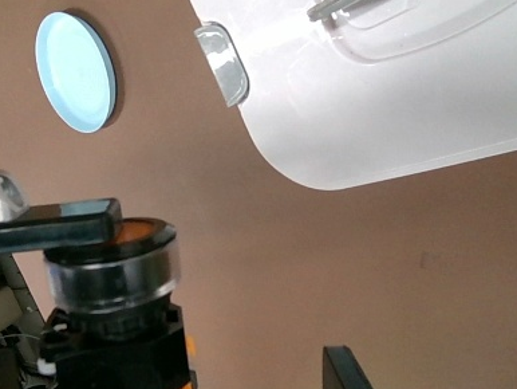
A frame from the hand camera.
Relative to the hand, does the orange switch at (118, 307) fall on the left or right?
Looks like left.

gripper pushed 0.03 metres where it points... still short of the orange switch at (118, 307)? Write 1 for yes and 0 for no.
1

